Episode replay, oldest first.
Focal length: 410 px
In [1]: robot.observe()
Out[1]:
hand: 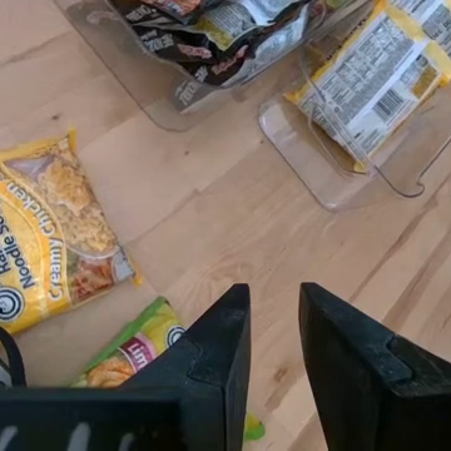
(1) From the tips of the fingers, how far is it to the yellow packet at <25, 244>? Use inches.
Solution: 9.4 inches
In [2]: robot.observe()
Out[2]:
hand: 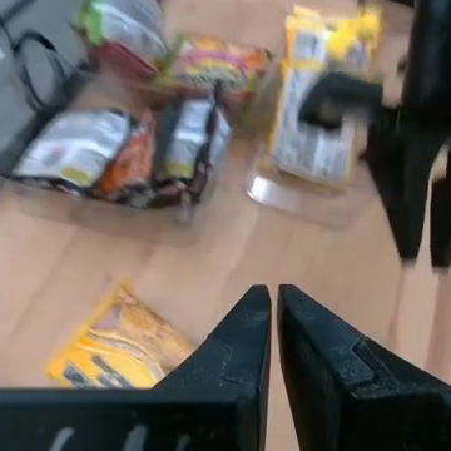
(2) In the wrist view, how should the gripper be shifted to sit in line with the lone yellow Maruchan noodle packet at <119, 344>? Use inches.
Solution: 5.0 inches to the left / 7.0 inches down
